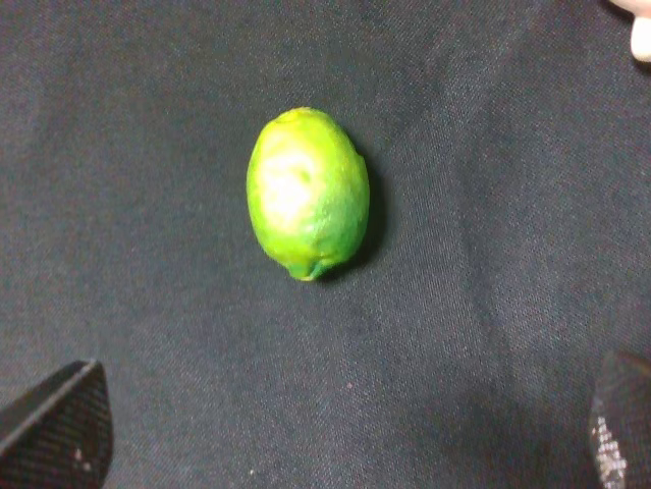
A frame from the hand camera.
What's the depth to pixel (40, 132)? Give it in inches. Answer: The camera sees pixel (40, 132) at a depth of 14.4 in.
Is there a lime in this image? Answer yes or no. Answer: yes
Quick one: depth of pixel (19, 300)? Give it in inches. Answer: The z-distance from the camera to pixel (19, 300) is 14.1 in.
